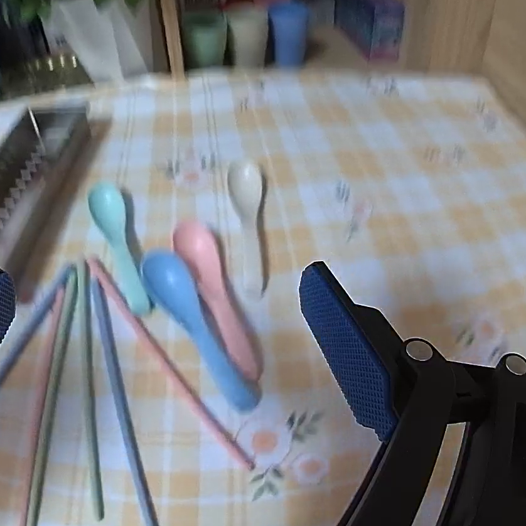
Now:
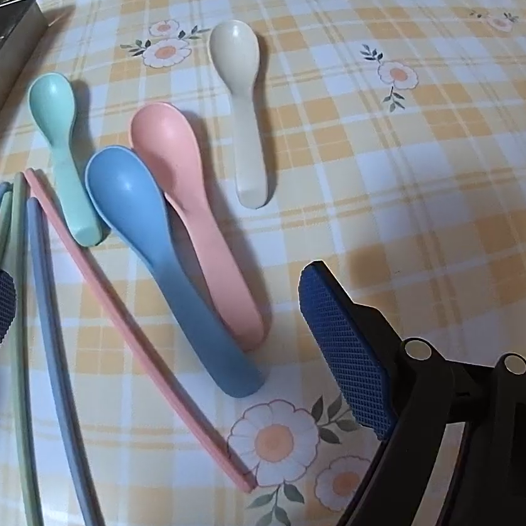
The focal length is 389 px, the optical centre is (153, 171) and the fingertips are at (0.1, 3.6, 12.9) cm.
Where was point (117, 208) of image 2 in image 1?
[164, 292]
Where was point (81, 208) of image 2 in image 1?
[137, 290]
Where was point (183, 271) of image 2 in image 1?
[209, 334]
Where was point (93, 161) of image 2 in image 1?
[147, 259]
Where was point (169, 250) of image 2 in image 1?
[200, 321]
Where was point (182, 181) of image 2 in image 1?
[207, 278]
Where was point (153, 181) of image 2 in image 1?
[189, 277]
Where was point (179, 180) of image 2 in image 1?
[206, 277]
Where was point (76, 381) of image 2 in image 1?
[132, 403]
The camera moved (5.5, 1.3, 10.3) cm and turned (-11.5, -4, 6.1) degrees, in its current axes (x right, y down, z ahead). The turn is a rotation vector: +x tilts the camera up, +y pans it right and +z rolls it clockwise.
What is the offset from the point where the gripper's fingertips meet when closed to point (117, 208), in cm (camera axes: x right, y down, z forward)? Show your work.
Match in image 1: (164, 292)
Lens distortion: small
Without the rotation = (164, 292) rotated by (11.5, 4, -6.1) degrees = (199, 208)
Disparity in x = 199 - 117 = 82 px
Pixels from centre = 199 - 153 = 46 px
Depth = (focal length * move right - pixels from centre * move ahead) / disparity = (389 * 5.5 - 46 * 10.3) / 82 = (2139.5 - 473.8) / 82 = 1665.7 / 82 = 20.3 cm
Right of the camera = (x - centre x) * depth / focal length = (117 - 153) * 20.3 / 389 = -1.9 cm
Down from the camera = (y - centre y) * depth / focal length = (208 - 171) * 20.3 / 389 = 1.9 cm
From the fingertips = (right, down, depth) - fingertips = (-1.9, 1.9, 20.3) - (0.1, 3.6, 12.9) = (-2.0, -1.7, 7.4) cm
Would the fingertips close on that exact spot? no
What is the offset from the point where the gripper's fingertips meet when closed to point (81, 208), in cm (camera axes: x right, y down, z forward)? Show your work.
Match in image 1: (137, 290)
Lens distortion: small
Without the rotation = (137, 290) rotated by (11.5, 4, -6.1) degrees = (172, 208)
Disparity in x = 172 - 81 = 91 px
Pixels from centre = 172 - 153 = 19 px
Depth = (focal length * move right - pixels from centre * move ahead) / disparity = (389 * 5.5 - 19 * 10.3) / 91 = (2139.5 - 195.7) / 91 = 1943.8 / 91 = 21.4 cm
Right of the camera = (x - centre x) * depth / focal length = (81 - 153) * 21.4 / 389 = -4.0 cm
Down from the camera = (y - centre y) * depth / focal length = (208 - 171) * 21.4 / 389 = 2.0 cm
From the fingertips = (right, down, depth) - fingertips = (-4.0, 2.0, 21.4) - (0.1, 3.6, 12.9) = (-4.1, -1.6, 8.5) cm
Would the fingertips close on that exact spot? no
